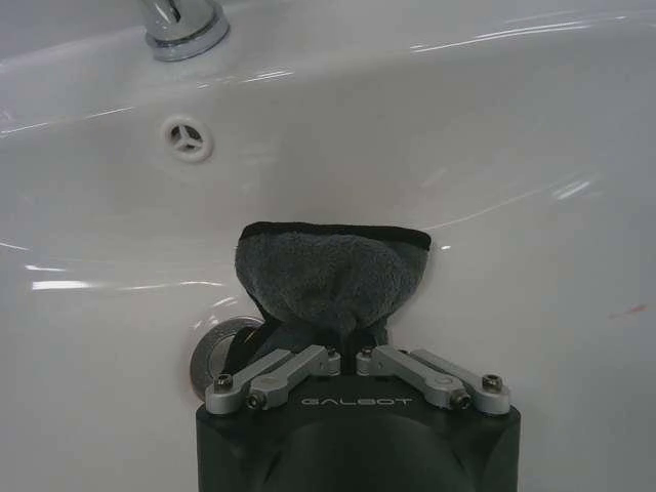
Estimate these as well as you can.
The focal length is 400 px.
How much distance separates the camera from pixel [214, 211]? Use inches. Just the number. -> 10.1
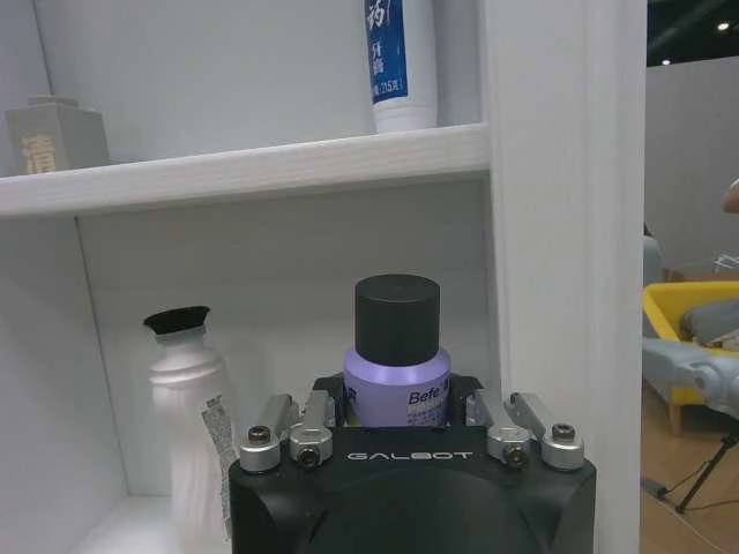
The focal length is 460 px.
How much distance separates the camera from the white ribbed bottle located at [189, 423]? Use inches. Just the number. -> 9.5
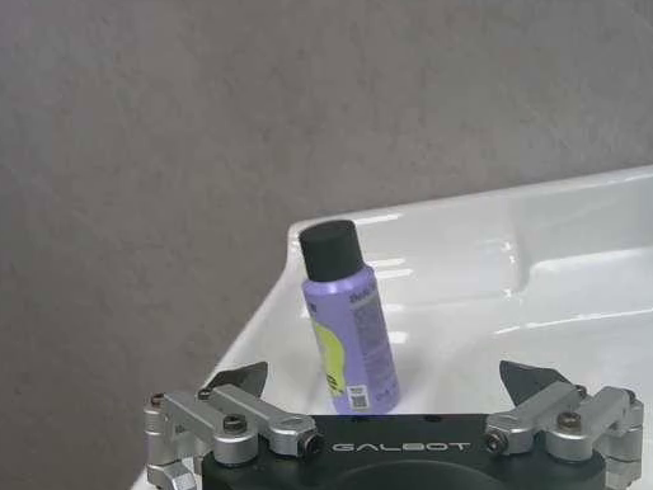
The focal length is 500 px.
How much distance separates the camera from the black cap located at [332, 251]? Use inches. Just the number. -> 10.6
